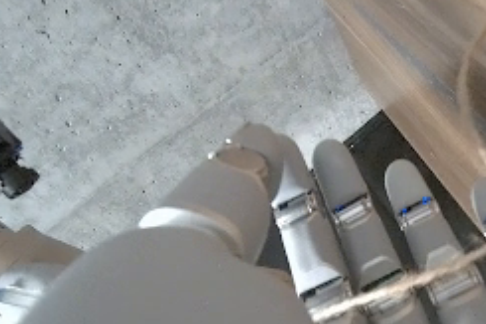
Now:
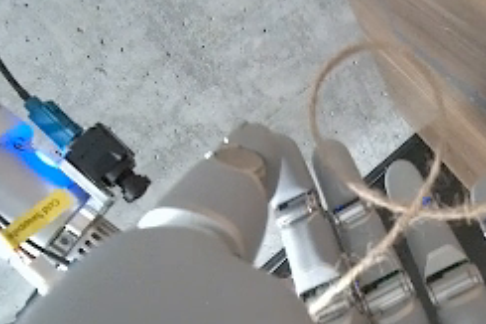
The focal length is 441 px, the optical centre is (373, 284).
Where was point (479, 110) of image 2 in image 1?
[437, 93]
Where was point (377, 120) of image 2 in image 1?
[343, 95]
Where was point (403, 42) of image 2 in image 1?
[365, 17]
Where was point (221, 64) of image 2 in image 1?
[175, 31]
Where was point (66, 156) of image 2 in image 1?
moved
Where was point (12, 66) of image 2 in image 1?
out of view
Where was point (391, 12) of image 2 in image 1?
out of view
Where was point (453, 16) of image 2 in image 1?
out of view
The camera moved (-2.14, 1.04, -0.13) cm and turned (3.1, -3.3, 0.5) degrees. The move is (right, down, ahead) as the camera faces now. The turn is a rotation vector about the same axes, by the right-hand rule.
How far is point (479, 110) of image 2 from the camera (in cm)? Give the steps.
Same point in image 1: (437, 93)
Lens distortion: small, but non-square pixels can throw off triangulation
Depth by eye ≈ 49.8 cm
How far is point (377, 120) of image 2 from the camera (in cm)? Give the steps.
Same point in image 1: (343, 95)
Lens distortion: small, but non-square pixels can throw off triangulation
Depth by eye ≈ 96.4 cm
